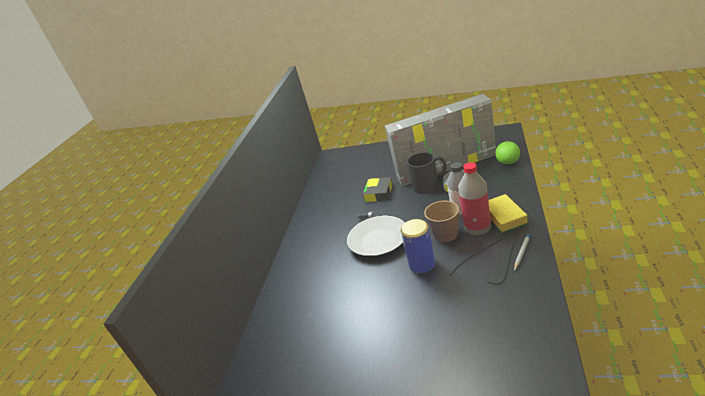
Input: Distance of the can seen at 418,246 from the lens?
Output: 3.8 ft
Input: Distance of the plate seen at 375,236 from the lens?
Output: 4.5 ft
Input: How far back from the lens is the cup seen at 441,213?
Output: 4.3 ft
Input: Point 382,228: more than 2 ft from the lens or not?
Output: yes
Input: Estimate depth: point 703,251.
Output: 7.0 ft
